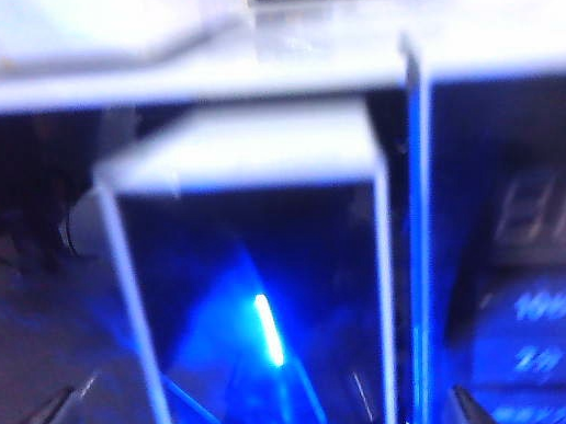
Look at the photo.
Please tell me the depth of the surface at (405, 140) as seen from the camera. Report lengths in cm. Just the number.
9.1
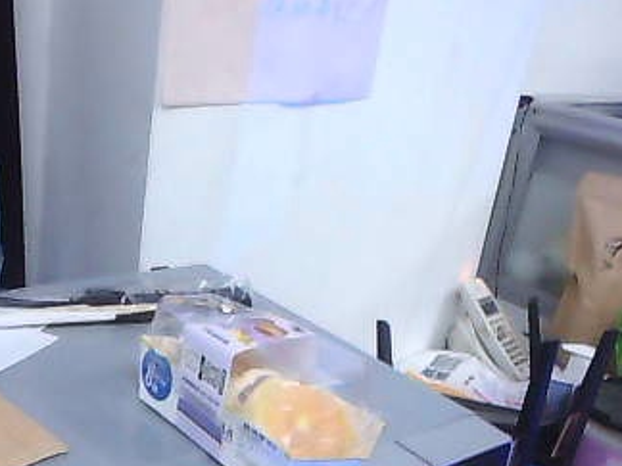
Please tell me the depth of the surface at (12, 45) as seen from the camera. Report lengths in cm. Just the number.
75.5
